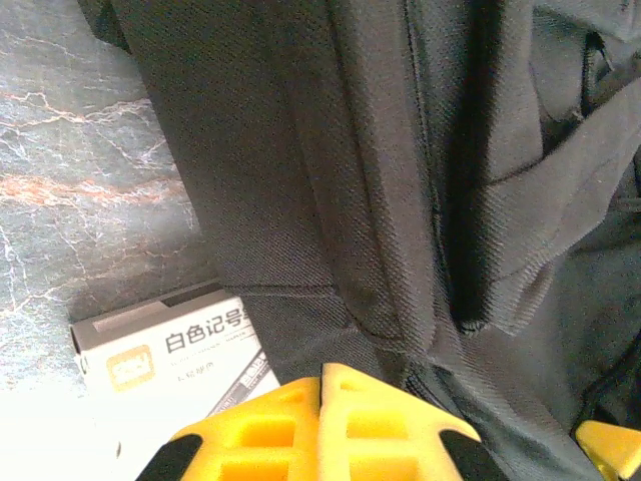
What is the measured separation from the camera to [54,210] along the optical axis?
0.156 m

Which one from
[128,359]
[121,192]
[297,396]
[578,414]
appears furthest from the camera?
[578,414]

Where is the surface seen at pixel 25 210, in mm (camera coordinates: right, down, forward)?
(-112, -12, 150)

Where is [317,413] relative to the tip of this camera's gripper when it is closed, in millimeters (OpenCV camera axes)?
(-1, -4, -22)

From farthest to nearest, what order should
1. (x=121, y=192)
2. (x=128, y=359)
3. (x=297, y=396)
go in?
(x=121, y=192) → (x=128, y=359) → (x=297, y=396)

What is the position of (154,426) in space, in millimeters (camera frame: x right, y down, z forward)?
(-67, 76, 162)

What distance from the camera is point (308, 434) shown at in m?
0.064

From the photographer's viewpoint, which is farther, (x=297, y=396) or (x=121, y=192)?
(x=121, y=192)

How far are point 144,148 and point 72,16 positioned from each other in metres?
0.054

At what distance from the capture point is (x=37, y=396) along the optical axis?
0.538ft

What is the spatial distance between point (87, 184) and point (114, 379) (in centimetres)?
7.9

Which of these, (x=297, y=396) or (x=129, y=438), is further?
(x=129, y=438)

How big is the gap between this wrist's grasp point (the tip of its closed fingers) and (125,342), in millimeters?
92

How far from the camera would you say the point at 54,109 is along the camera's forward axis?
0.150 meters

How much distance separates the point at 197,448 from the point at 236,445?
0.42 inches

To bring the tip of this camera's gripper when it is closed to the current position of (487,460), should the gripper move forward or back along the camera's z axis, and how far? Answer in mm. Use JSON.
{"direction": "back", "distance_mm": 38}

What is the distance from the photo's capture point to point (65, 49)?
0.150 metres

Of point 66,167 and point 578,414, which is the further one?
point 578,414

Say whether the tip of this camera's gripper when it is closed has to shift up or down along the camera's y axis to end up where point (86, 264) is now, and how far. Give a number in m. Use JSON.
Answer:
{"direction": "up", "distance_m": 0.025}

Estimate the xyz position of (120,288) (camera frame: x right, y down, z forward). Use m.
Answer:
(-0.088, 0.021, 0.178)

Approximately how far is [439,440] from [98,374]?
131mm

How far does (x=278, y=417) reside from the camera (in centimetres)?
7.1

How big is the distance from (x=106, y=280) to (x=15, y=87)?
3.20 inches

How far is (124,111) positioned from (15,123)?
1.53 inches

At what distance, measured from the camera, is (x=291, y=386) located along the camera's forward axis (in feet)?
0.271

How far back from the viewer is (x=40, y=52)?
14.5cm

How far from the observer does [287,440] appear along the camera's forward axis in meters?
0.069
